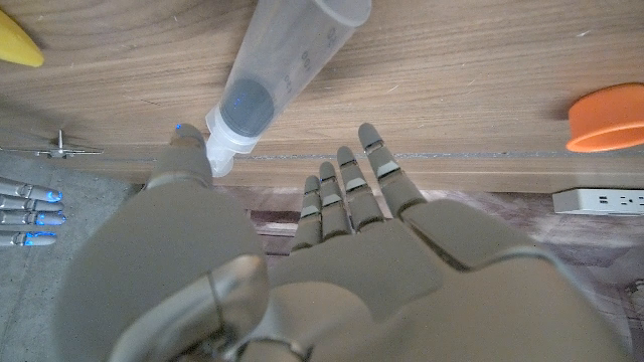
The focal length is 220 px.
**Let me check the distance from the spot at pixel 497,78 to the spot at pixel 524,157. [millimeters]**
The distance of the spot at pixel 497,78 from the spot at pixel 524,157 is about 237 millimeters.

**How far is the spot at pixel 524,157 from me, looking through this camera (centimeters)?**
From the lens, the spot at pixel 524,157 is about 35.5 centimeters away.

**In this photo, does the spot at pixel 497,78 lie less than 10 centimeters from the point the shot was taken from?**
No

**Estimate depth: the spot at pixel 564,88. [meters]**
From the lens, the spot at pixel 564,88 is about 0.204 meters away.

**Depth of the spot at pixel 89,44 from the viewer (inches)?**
The distance from the camera to the spot at pixel 89,44 is 7.6 inches.

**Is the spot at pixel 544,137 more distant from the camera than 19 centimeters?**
Yes

